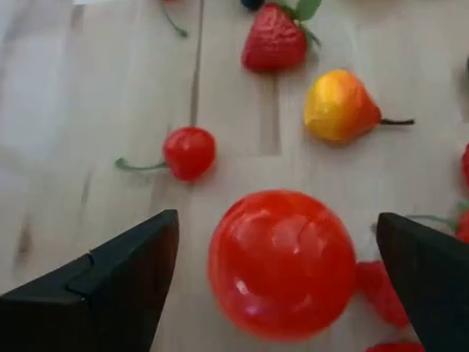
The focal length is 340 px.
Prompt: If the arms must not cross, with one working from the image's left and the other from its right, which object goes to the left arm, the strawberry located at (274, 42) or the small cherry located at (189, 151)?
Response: the small cherry

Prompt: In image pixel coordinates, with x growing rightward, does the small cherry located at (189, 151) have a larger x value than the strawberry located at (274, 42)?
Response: no

